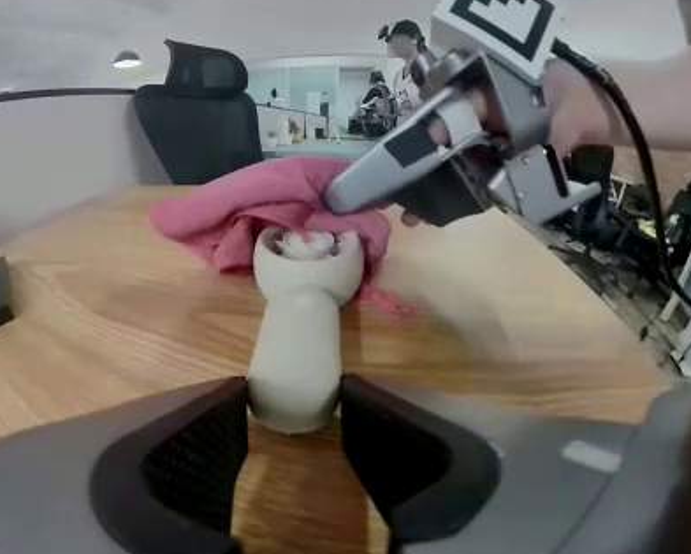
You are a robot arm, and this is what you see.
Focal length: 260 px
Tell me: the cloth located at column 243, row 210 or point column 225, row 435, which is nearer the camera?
Point column 225, row 435.

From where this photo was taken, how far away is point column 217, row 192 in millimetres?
162 millimetres.

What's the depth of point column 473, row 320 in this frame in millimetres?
182 millimetres.

